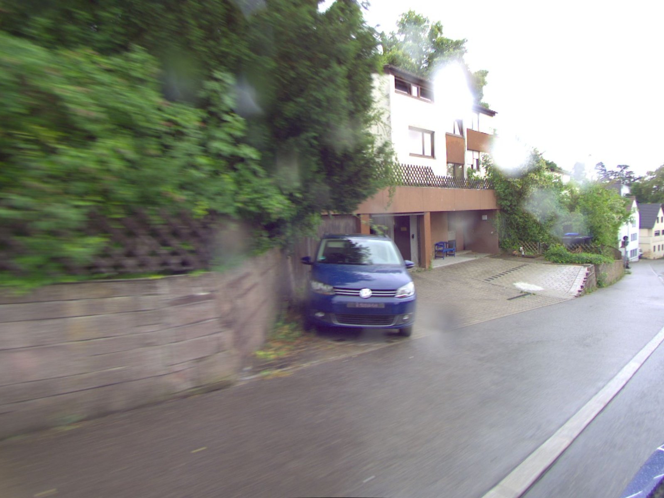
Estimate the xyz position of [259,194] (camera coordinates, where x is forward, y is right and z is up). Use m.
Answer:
(4.79, -0.84, 0.61)

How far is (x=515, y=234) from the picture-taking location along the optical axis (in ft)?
67.7

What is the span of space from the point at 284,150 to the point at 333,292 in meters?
2.14

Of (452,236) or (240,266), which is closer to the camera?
(240,266)

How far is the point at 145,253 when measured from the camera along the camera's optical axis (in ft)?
12.7

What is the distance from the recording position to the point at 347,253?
8261 millimetres

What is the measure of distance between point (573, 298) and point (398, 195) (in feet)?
20.9

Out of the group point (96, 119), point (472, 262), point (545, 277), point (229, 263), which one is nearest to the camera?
point (96, 119)

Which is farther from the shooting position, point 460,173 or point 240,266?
point 460,173

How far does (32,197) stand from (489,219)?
21.1 m

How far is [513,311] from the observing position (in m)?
9.33

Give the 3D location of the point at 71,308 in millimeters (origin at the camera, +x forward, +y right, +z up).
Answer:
(3241, -2015, -446)

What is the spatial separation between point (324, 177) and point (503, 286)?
9.28 meters

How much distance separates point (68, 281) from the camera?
321 centimetres

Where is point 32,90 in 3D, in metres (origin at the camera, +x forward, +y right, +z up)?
(2.95, -2.12, 1.08)

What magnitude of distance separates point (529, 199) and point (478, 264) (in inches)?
265

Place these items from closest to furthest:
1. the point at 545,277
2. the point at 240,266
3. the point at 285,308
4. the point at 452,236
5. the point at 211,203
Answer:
the point at 211,203
the point at 240,266
the point at 285,308
the point at 545,277
the point at 452,236

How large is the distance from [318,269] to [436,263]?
12241mm

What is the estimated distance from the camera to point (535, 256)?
766 inches

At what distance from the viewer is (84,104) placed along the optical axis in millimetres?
3056

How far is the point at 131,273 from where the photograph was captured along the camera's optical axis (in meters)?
3.66

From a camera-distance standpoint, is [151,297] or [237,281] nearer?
[151,297]

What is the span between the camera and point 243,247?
5.49m
